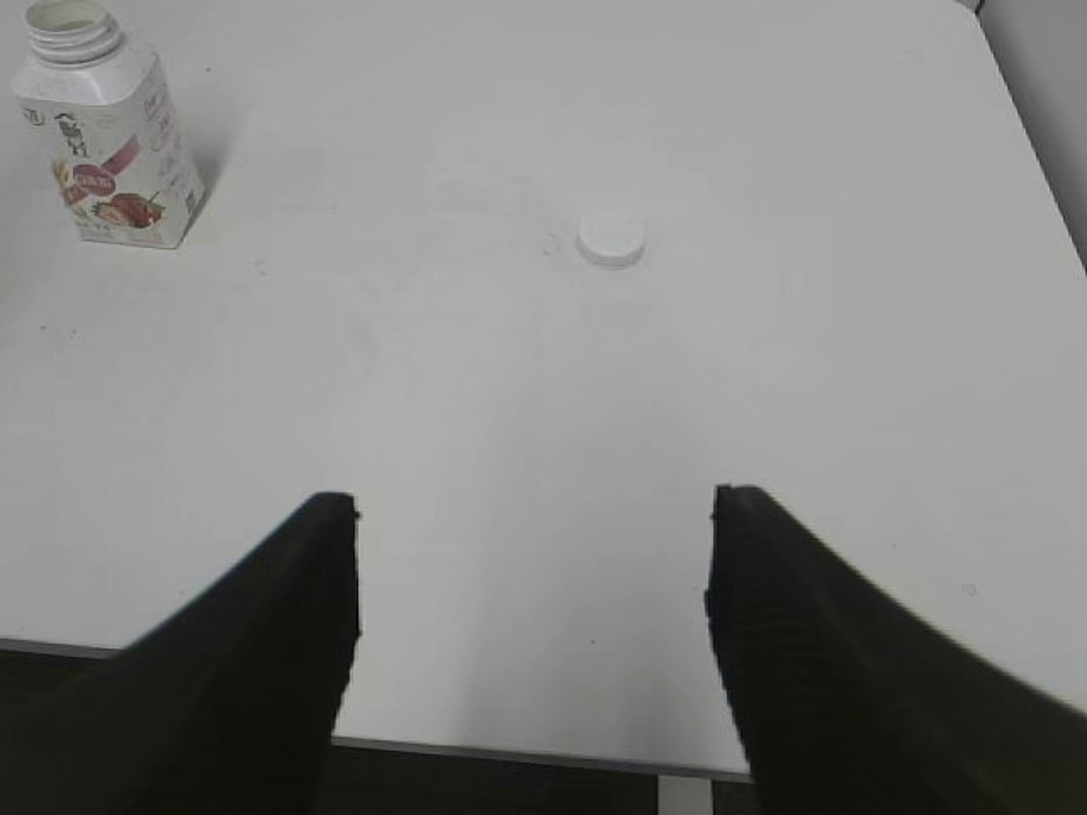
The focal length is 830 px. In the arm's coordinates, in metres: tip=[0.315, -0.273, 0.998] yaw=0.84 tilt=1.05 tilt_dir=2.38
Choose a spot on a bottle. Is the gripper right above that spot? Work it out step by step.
Bottle: at (89, 85)
Where the gripper would land: (491, 810)
Gap right in the image ≈ -0.193 m
Gap up in the image ≈ 0.285 m
Image right, in the arm's axes = (cos(yaw), sin(yaw)) = (cos(0.84), sin(0.84)) = (0.667, 0.745)
Image up, in the arm's axes = (-sin(yaw), cos(yaw)) = (-0.745, 0.667)
Move = gap right · image right + gap up · image up = -0.193 · (0.667, 0.745) + 0.285 · (-0.745, 0.667) = (-0.341, 0.046) m
Goal = tip + move = (0.315, -0.273) + (-0.341, 0.046) = (-0.026, -0.227) m
Distance to move = √((-0.341)² + 0.046²) = 0.344 m
Lined up (within 0.02 m)? 0.344 ≥ 0.02, so no
